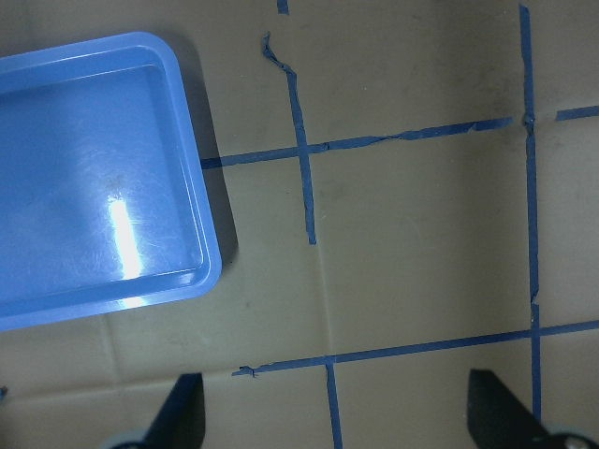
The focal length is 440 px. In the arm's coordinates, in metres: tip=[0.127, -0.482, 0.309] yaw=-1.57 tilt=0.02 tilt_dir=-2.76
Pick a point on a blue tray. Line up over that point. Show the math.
Blue tray: at (107, 228)
Where the gripper would land: (311, 241)
Offset right in the image ≈ -0.219 m
Offset up in the image ≈ 0.020 m
Image right, in the arm's axes = (cos(yaw), sin(yaw)) = (cos(-1.57), sin(-1.57)) = (0.001, -1.000)
Image up, in the arm's axes = (-sin(yaw), cos(yaw)) = (1.000, 0.001)
Move = offset right × image right + offset up × image up = -0.219 × (0.001, -1.000) + 0.020 × (1.000, 0.001) = (0.020, 0.219) m
Goal = tip + move = (0.127, -0.482) + (0.020, 0.219) = (0.147, -0.263) m
Distance to move = √(0.020² + 0.219²) = 0.220 m
Already lined up (within 0.02 m)? 0.220 ≥ 0.02, so no
